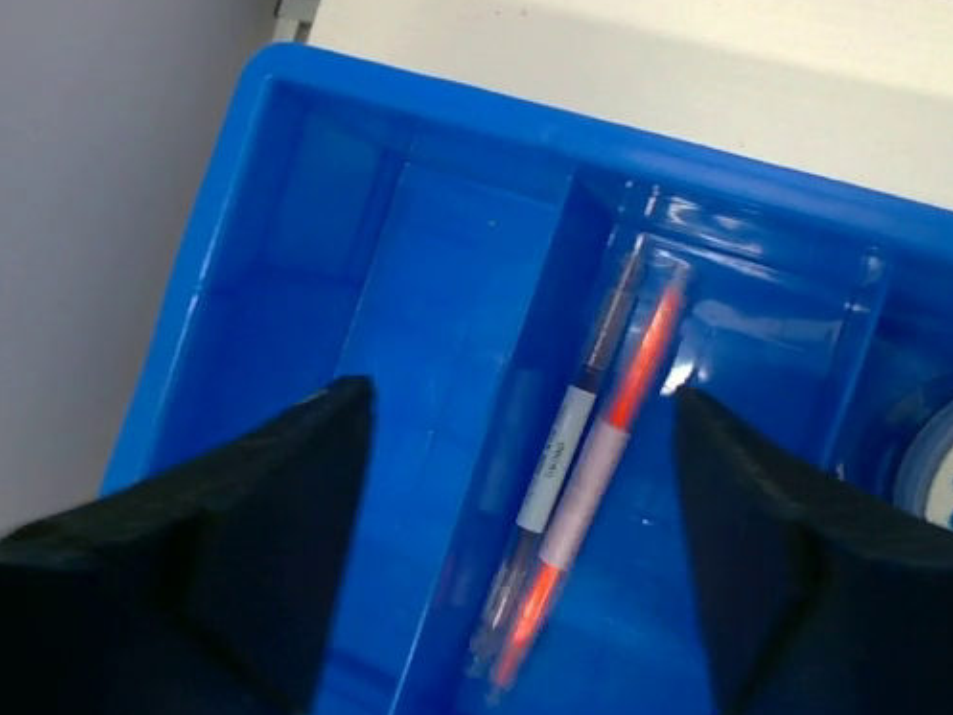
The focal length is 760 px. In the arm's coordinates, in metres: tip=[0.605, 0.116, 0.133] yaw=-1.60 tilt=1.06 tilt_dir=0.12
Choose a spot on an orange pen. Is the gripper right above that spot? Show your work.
Orange pen: at (610, 434)
Spot straight below the gripper: (603, 415)
Gap right in the image ≈ 0.002 m
Gap up in the image ≈ -0.006 m
Image right, in the arm's axes = (cos(yaw), sin(yaw)) = (cos(-1.60), sin(-1.60)) = (-0.029, -1.000)
Image up, in the arm's axes = (-sin(yaw), cos(yaw)) = (1.000, -0.029)
Move = gap right × image right + gap up × image up = 0.002 × (-0.029, -1.000) + (-0.006) × (1.000, -0.029) = (-0.006, -0.002) m
Target = tip + move = (0.605, 0.116) + (-0.006, -0.002) = (0.599, 0.114) m
Distance to move = √((-0.006)² + (-0.002)²) = 0.006 m
Lined up (within 0.02 m)? 0.006 < 0.02, so yes
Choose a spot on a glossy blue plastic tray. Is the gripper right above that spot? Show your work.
Glossy blue plastic tray: at (415, 232)
Spot straight below the gripper: (603, 415)
Gap right in the image ≈ -0.068 m
Gap up in the image ≈ 0.063 m
Image right, in the arm's axes = (cos(yaw), sin(yaw)) = (cos(-1.60), sin(-1.60)) = (-0.029, -1.000)
Image up, in the arm's axes = (-sin(yaw), cos(yaw)) = (1.000, -0.029)
Move = gap right × image right + gap up × image up = -0.068 × (-0.029, -1.000) + 0.063 × (1.000, -0.029) = (0.065, 0.066) m
Target = tip + move = (0.605, 0.116) + (0.065, 0.066) = (0.670, 0.182) m
Distance to move = √(0.065² + 0.066²) = 0.093 m
Lined up (within 0.02 m)? 0.093 ≥ 0.02, so no
